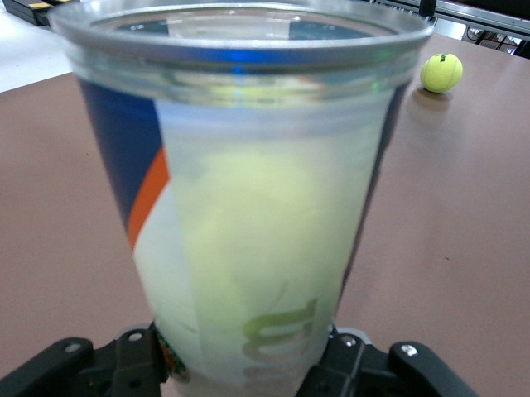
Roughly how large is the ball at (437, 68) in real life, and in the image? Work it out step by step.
Actual size: about 6.4 cm
Edge pixels: (428, 59), (454, 85)
Size in pixels = sqrt((454 - 428)^2 + (85 - 59)^2) = 37 px
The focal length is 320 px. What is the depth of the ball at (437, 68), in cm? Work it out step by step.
Distance = focal length * actual size / size in pixels = 320 * 6.4 / 37 = 55.4 cm
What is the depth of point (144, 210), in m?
0.085
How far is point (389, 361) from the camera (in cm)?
11.1
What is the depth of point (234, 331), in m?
0.100
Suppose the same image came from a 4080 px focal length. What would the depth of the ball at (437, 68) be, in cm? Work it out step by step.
Distance = focal length * actual size / size in pixels = 4080 * 6.4 / 37 = 705.7 cm
